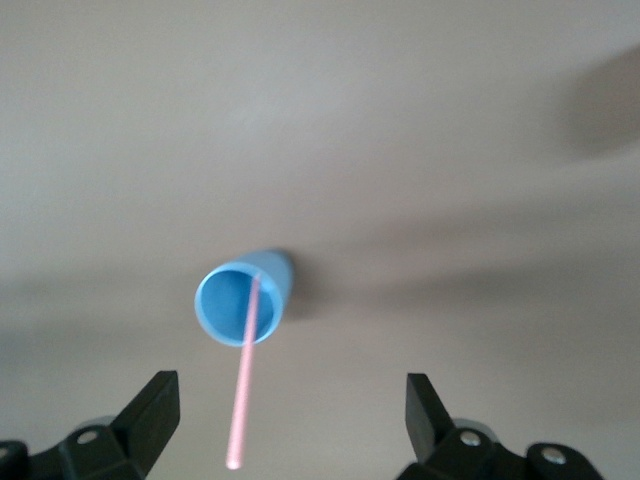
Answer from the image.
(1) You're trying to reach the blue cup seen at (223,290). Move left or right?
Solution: left
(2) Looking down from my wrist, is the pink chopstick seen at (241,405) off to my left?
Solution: yes
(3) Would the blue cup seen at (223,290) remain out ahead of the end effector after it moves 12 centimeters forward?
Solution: yes
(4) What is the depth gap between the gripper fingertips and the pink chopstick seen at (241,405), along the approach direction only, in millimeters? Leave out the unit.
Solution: 165
